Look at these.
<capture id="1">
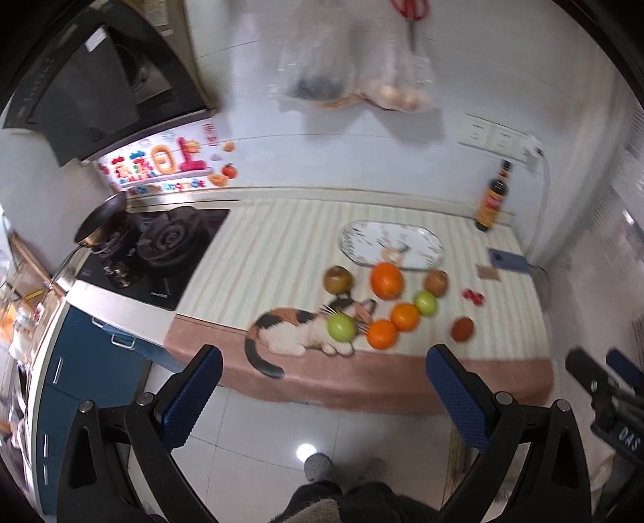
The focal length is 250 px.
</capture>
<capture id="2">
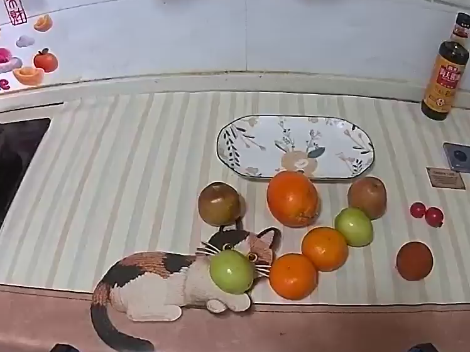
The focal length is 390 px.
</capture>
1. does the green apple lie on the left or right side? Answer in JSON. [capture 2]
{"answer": "right"}
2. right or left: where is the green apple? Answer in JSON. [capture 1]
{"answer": "right"}
